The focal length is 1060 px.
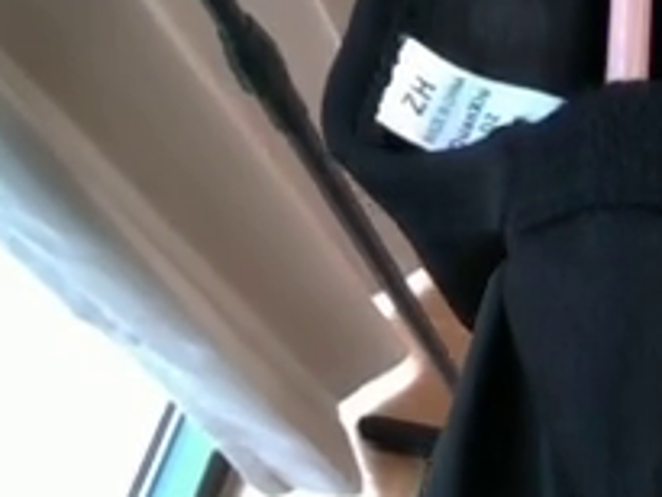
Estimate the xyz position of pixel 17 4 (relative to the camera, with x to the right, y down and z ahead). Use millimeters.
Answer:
(-215, -170, 805)

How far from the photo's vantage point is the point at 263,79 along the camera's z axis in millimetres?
740

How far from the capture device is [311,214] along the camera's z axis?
118.7cm

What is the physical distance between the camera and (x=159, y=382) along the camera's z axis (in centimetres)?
113.4

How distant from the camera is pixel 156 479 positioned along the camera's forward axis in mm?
1534

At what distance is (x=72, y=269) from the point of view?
925 millimetres

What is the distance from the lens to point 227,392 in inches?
44.97

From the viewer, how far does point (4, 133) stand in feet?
2.584

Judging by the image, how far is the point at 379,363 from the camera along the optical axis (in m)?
1.425

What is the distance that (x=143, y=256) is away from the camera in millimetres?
950
